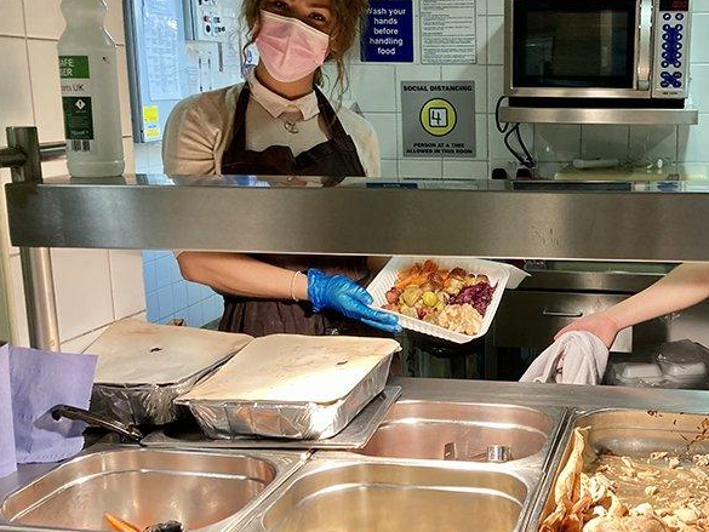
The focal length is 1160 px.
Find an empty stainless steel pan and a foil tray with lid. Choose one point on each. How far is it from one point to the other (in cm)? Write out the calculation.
Empty stainless steel pan: pixel (149, 491), depth ≈ 139.3 cm
Foil tray with lid: pixel (291, 373), depth ≈ 147.5 cm
Offset in the image plane ≈ 20.2 cm
Depth offset = 147.5 - 139.3 = 8.2 cm
Distance = √(offset in the image plane² + depth offset²) = √(20.2² + 8.2²) = 21.8 cm
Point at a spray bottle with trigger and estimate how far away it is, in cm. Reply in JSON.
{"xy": [87, 66], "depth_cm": 130.6}
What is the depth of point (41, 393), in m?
1.361
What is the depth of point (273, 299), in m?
2.075
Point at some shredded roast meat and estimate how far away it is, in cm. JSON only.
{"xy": [663, 513], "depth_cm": 129.8}
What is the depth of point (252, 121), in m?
2.159
